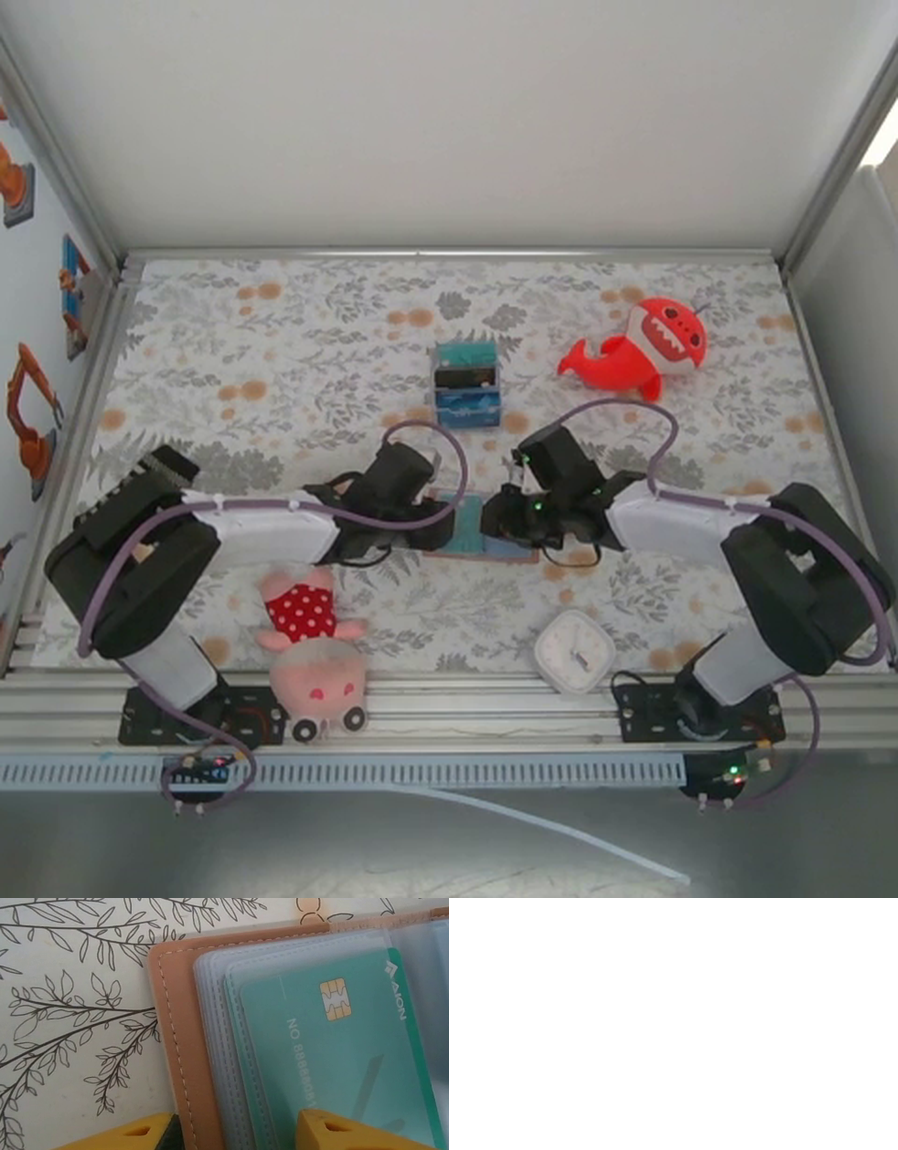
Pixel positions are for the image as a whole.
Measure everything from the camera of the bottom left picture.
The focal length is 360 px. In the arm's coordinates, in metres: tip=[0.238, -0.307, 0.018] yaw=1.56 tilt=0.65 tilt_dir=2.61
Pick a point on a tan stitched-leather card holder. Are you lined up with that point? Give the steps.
Tan stitched-leather card holder: at (171, 1050)
Spot straight below the gripper: (236, 1128)
Offset right in the picture: about -0.016 m
Offset up in the picture: about 0.020 m
Picture right, in the arm's axes = (cos(yaw), sin(yaw)) = (cos(1.56), sin(1.56)) = (0.011, 1.000)
Picture up, in the arm's axes = (-sin(yaw), cos(yaw)) = (-1.000, 0.011)
Move = offset right * picture right + offset up * picture up = -0.016 * (0.011, 1.000) + 0.020 * (-1.000, 0.011) = (-0.020, -0.016) m
Goal = tip + move = (0.238, -0.307) + (-0.020, -0.016) = (0.218, -0.323) m
Length of the move = sqrt((-0.020)^2 + (-0.016)^2) = 0.026 m
Lined up (within 0.02 m)? 0.026 >= 0.02, so no
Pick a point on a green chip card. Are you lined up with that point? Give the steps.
Green chip card: at (344, 1041)
Spot straight below the gripper: (236, 1128)
Offset right in the picture: about 0.032 m
Offset up in the picture: about 0.021 m
Picture right, in the arm's axes = (cos(yaw), sin(yaw)) = (cos(1.56), sin(1.56)) = (0.011, 1.000)
Picture up, in the arm's axes = (-sin(yaw), cos(yaw)) = (-1.000, 0.011)
Move = offset right * picture right + offset up * picture up = 0.032 * (0.011, 1.000) + 0.021 * (-1.000, 0.011) = (-0.021, 0.032) m
Goal = tip + move = (0.238, -0.307) + (-0.021, 0.032) = (0.217, -0.275) m
Length of the move = sqrt((-0.021)^2 + 0.032^2) = 0.038 m
Lined up (within 0.02 m)? 0.038 >= 0.02, so no
